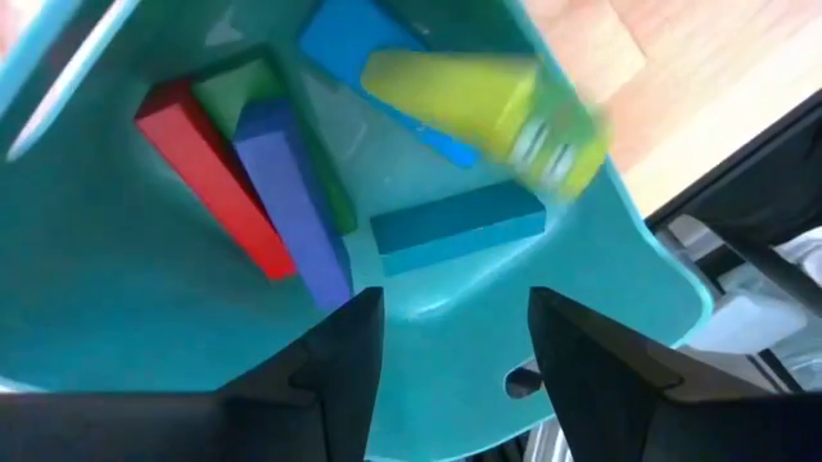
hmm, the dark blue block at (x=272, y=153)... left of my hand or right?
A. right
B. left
B.
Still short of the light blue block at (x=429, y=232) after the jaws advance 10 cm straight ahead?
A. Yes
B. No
B.
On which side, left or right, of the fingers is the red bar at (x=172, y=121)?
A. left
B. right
A.
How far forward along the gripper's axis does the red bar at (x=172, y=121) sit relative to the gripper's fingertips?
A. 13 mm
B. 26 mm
B.
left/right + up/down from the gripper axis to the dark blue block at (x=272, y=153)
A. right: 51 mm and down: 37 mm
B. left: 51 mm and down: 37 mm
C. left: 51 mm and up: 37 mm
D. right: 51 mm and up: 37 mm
C.
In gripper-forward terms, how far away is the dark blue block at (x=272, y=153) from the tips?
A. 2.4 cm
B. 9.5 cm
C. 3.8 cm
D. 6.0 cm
A.
